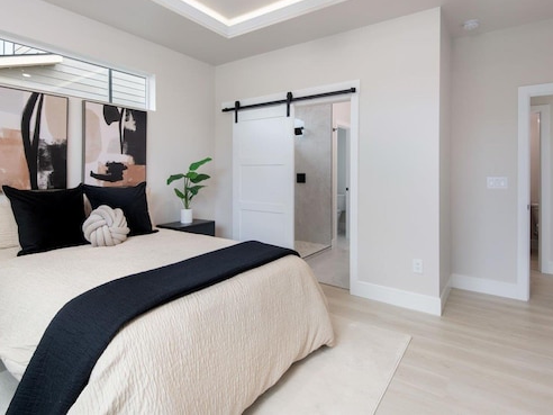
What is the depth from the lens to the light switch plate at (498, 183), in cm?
329.3
